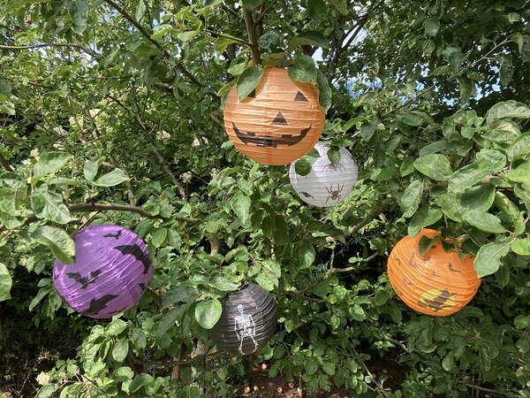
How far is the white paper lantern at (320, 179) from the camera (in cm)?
125.7
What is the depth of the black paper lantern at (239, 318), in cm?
115.3
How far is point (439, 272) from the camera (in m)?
1.051
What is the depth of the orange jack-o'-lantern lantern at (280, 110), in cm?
89.0
